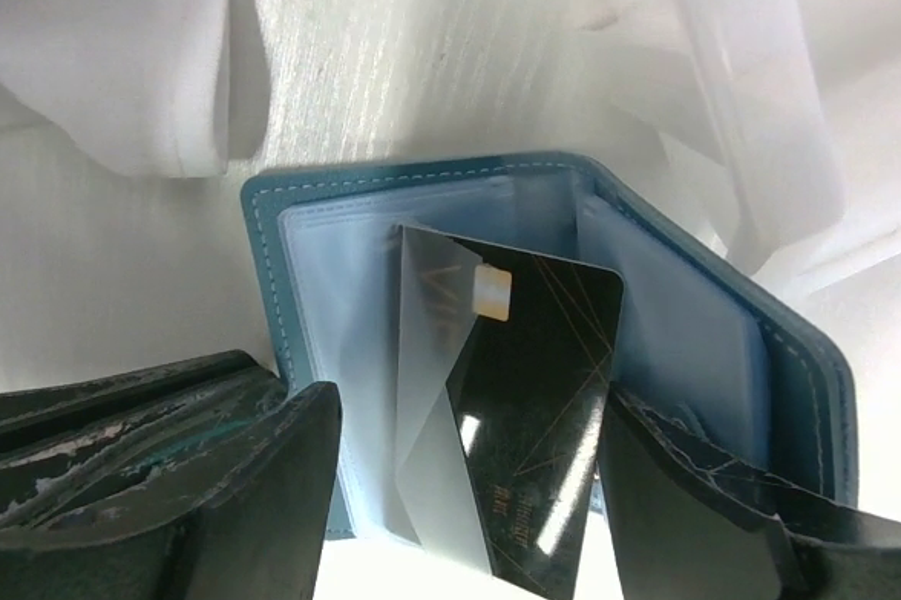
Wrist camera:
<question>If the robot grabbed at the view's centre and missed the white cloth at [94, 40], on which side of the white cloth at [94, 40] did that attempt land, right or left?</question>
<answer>right</answer>
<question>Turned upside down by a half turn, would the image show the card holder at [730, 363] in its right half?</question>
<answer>no</answer>
